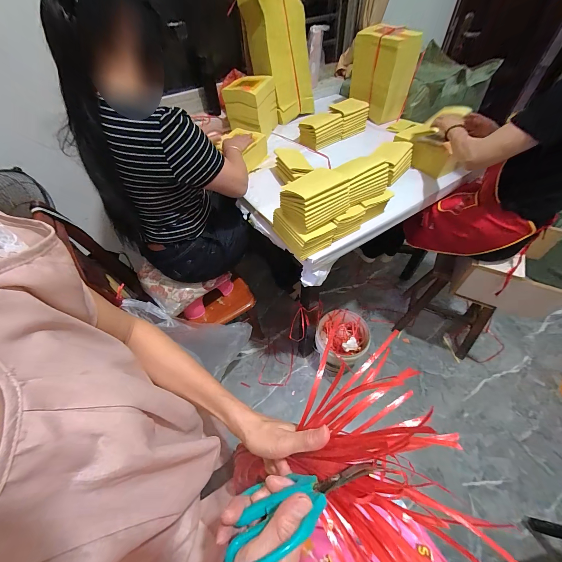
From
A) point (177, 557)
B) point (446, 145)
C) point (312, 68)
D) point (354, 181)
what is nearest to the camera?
point (177, 557)

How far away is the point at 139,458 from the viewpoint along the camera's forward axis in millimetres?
210

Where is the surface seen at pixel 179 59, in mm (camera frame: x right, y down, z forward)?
(-433, -949, 1102)

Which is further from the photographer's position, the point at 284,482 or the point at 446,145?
the point at 446,145

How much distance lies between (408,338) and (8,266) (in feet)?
5.094

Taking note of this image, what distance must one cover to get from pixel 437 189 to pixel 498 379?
1056mm

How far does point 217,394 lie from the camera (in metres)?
0.334

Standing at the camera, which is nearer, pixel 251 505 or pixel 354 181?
pixel 251 505

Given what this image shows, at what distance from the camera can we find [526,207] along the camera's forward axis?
787 mm

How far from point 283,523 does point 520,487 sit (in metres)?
1.442

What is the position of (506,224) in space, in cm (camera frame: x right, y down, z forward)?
(68.7, -17.3, 78.3)

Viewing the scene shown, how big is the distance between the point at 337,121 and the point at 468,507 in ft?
5.285

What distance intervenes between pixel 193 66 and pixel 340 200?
1034 millimetres

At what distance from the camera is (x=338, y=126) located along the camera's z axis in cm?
108.7

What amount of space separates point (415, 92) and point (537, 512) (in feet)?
5.756

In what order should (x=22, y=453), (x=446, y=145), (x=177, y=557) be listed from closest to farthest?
1. (x=22, y=453)
2. (x=177, y=557)
3. (x=446, y=145)

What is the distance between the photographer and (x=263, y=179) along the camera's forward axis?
3.328ft

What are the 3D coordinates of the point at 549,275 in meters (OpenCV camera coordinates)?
(1.431, -0.030, 1.367)

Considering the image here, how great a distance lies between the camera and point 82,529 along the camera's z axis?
0.564 feet

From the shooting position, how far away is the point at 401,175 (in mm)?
939

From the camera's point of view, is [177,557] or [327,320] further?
[327,320]

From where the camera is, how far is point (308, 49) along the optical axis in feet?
3.981

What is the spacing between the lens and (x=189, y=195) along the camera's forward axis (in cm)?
72.1
